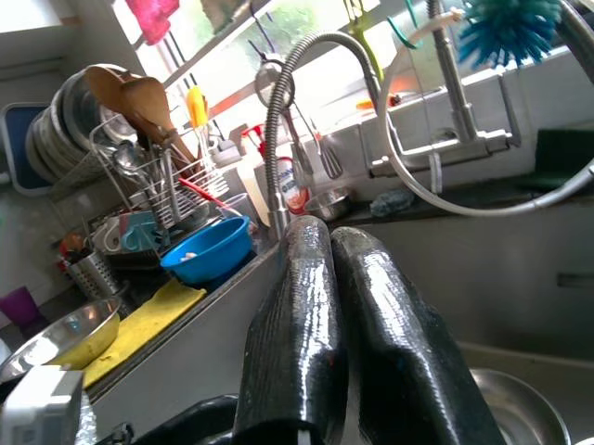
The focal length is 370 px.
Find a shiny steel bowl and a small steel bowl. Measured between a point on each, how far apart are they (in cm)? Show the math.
Shiny steel bowl: at (48, 345), depth ≈ 56.6 cm
Small steel bowl: at (330, 204), depth ≈ 59.1 cm
Difference across the image ≈ 48.8 cm
Depth difference = 59.1 - 56.6 = 2.5 cm
Total distance = sqrt(difference across the image^2 + depth difference^2) = sqrt(48.8^2 + 2.5^2) = 48.9 cm
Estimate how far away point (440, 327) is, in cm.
6.1
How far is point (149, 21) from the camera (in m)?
0.742
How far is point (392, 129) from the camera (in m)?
0.475
